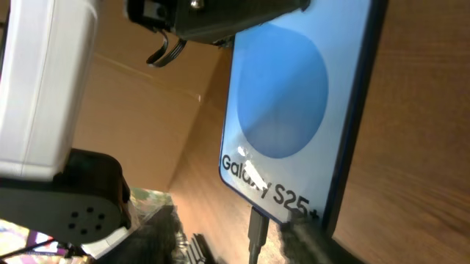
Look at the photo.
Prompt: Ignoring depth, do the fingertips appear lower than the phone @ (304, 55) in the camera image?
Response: yes

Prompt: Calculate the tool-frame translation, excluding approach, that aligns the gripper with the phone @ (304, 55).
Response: right by 2.9 cm, up by 5.9 cm

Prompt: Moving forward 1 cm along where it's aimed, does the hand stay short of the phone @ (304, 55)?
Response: yes

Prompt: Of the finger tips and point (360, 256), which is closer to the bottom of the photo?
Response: point (360, 256)

